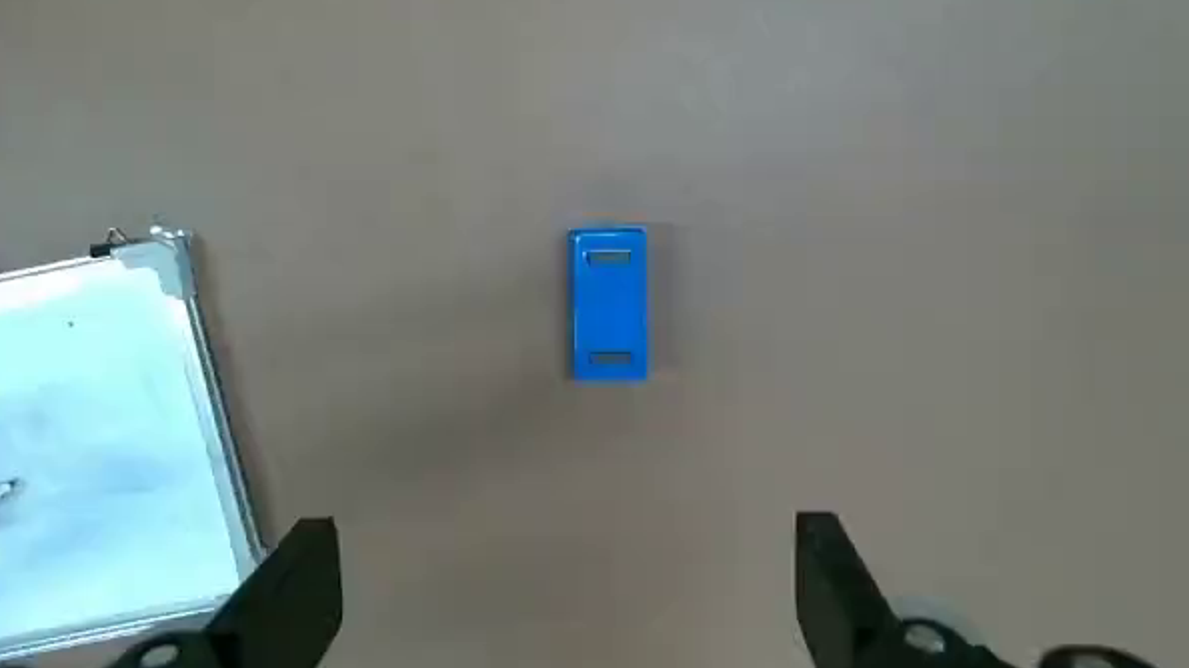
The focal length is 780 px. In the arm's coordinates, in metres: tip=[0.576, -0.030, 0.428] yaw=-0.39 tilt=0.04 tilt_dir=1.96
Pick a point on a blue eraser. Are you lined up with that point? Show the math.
Blue eraser: pixel (607, 255)
Where the gripper would land: (622, 277)
Error right in the image ≈ -0.010 m
Error up in the image ≈ 0.016 m
Image right, in the arm's axes = (cos(yaw), sin(yaw)) = (cos(-0.39), sin(-0.39)) = (0.925, -0.380)
Image up, in the arm's axes = (-sin(yaw), cos(yaw)) = (0.380, 0.925)
Move = error right × image right + error up × image up = -0.010 × (0.925, -0.380) + 0.016 × (0.380, 0.925) = (-0.003, 0.019) m
Target = tip + move = (0.576, -0.030) + (-0.003, 0.019) = (0.573, -0.011) m
Length of the move = √((-0.003)² + 0.019²) = 0.019 m
Lined up (within 0.02 m)? 0.019 < 0.02, so yes
